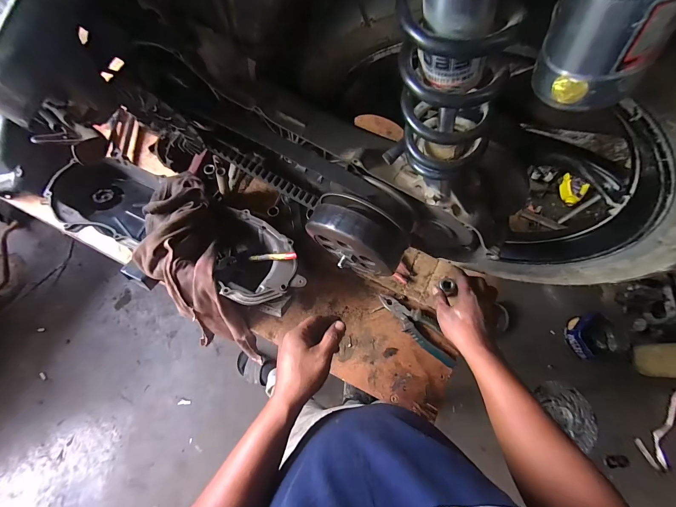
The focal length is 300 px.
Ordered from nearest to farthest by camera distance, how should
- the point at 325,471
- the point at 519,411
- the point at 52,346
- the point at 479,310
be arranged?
the point at 325,471
the point at 519,411
the point at 479,310
the point at 52,346

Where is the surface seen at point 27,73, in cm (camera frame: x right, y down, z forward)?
(-19.5, -11.3, 18.8)

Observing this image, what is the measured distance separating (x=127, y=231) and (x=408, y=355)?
0.571 metres

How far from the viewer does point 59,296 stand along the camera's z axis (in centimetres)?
128.5

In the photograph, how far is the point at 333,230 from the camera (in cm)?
30.9

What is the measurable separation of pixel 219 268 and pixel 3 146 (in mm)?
517

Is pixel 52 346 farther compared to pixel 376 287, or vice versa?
pixel 52 346

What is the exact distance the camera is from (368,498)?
0.241 metres

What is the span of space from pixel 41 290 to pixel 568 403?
80.58 inches

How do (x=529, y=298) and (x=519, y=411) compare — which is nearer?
(x=519, y=411)

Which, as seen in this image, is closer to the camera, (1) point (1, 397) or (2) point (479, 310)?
(2) point (479, 310)

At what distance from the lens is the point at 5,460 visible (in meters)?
1.116

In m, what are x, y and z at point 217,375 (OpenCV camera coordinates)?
(-0.477, 0.482, 1.179)

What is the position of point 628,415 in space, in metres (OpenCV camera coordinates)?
(1.097, 0.613, 1.129)

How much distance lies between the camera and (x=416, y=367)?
544 millimetres

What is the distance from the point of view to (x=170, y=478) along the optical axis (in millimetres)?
1060

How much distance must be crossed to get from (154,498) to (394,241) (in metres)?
1.319

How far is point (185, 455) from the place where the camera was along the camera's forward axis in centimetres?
108.2

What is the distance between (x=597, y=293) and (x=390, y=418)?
4.869ft

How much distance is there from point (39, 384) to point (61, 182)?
1.152 metres

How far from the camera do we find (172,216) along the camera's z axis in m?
0.520

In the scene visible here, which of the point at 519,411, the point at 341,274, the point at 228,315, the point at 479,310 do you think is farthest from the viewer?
the point at 341,274

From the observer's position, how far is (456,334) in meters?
0.455
